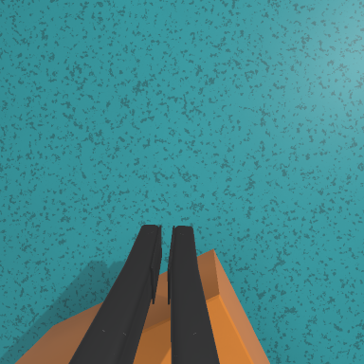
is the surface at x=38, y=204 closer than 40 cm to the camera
Yes.

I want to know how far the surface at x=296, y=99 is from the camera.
17.3 cm.

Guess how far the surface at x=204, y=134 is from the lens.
17.8 cm.

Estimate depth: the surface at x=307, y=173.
17.3 cm.

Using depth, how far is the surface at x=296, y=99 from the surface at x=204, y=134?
6.2 cm.

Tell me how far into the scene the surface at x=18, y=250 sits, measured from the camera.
18.9 cm.

